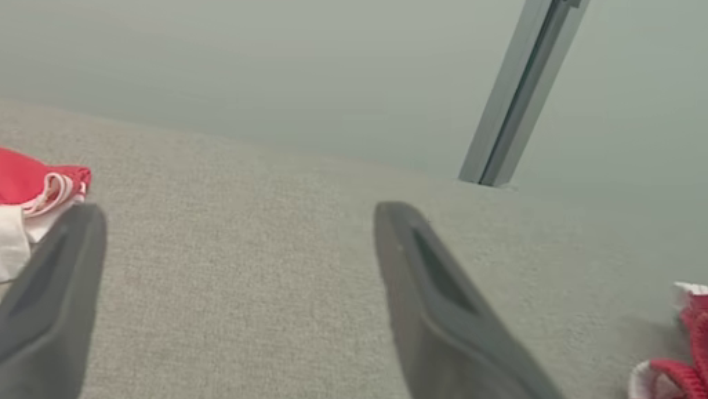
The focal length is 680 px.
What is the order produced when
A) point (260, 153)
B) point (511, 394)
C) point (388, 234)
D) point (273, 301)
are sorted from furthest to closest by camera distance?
point (260, 153) → point (273, 301) → point (388, 234) → point (511, 394)

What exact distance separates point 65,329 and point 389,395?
0.24m

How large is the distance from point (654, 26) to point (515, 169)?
0.21 meters

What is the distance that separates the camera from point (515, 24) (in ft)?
2.42

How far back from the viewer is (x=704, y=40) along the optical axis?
2.553ft

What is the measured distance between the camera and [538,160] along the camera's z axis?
834 mm

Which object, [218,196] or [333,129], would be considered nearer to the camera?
[218,196]

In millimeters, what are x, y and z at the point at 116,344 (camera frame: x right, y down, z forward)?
(-99, 61, 286)

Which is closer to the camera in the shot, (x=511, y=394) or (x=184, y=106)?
(x=511, y=394)

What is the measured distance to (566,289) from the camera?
426 millimetres

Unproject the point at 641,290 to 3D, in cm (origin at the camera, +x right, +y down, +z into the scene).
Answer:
(17.1, 5.4, 45.0)

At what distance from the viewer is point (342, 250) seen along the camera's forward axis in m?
0.40

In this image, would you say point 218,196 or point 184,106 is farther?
point 184,106

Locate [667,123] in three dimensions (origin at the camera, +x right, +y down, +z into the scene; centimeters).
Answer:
(35.0, -8.7, 82.5)

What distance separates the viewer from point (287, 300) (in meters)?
0.34

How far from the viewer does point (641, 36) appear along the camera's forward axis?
2.523 feet

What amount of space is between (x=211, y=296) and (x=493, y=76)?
519 mm

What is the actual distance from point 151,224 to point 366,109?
429 mm

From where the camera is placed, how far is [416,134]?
78.9 centimetres

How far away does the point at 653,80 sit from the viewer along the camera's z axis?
0.80 metres

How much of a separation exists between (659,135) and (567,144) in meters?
0.10

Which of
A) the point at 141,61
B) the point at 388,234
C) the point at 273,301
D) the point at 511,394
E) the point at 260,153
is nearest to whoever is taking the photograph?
the point at 511,394

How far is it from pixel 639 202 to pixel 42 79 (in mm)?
700
